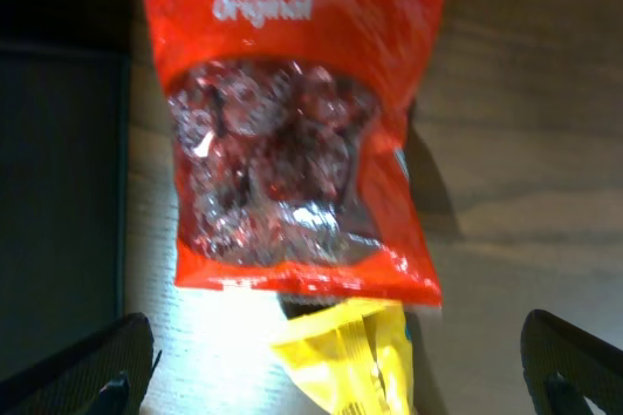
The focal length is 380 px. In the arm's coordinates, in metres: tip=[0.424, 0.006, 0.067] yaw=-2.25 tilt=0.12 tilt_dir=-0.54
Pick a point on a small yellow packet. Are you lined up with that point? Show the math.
Small yellow packet: at (342, 348)
Going straight down, the gripper lands at: (332, 265)
Gap right in the picture ~ 0.005 m
Gap up in the picture ~ -0.050 m
Picture right, in the arm's axes = (cos(yaw), sin(yaw)) = (cos(-2.25), sin(-2.25)) = (-0.628, -0.778)
Picture up, in the arm's axes = (-sin(yaw), cos(yaw)) = (0.778, -0.628)
Move = gap right * picture right + gap up * picture up = 0.005 * (-0.628, -0.778) + (-0.050) * (0.778, -0.628) = (-0.042, 0.028) m
New position = tip + move = (0.424, 0.006) + (-0.042, 0.028) = (0.382, 0.034) m
Length of the move = sqrt((-0.042)**2 + 0.028**2) = 0.050 m
Lined up (within 0.02 m)? 0.050 >= 0.02, so no
